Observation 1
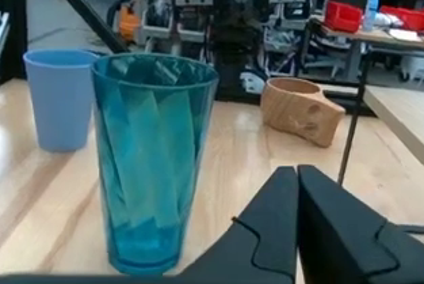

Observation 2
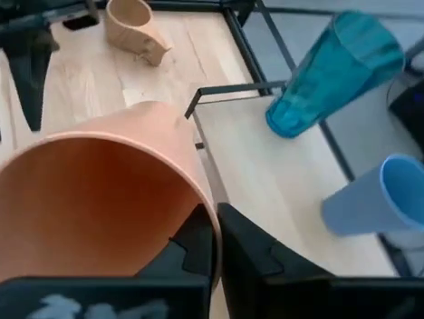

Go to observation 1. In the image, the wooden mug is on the right.
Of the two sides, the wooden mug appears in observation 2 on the left.
